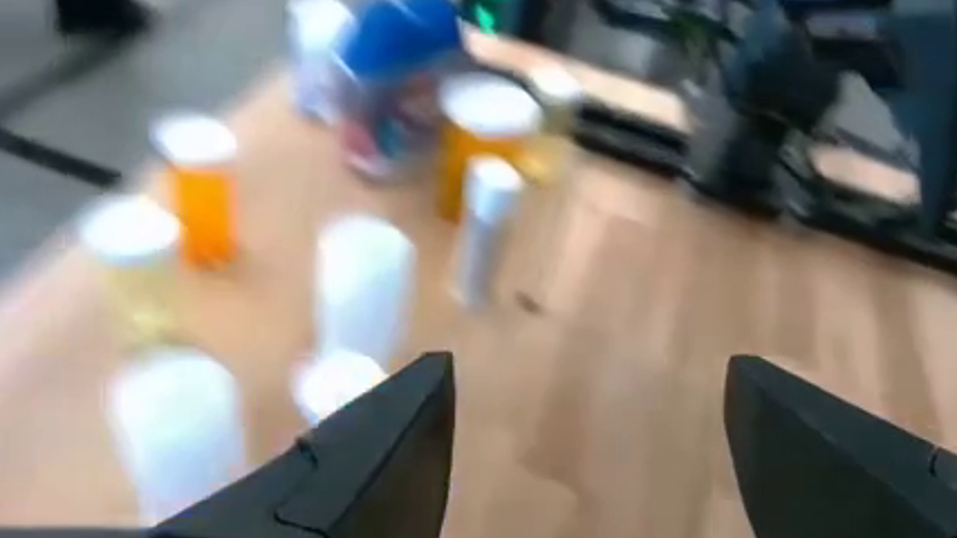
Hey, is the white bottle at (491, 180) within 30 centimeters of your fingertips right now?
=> Yes
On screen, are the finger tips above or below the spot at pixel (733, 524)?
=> Above
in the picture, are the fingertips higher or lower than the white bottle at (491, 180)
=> Lower
